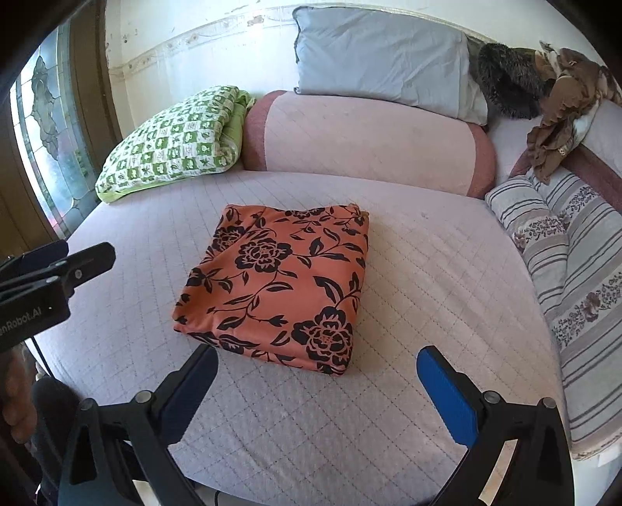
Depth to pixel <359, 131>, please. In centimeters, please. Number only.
60.5

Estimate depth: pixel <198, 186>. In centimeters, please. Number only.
60.5

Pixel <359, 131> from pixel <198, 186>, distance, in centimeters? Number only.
49.1

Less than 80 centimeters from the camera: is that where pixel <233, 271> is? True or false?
True.

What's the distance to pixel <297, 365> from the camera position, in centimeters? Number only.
27.7

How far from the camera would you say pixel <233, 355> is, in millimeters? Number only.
299

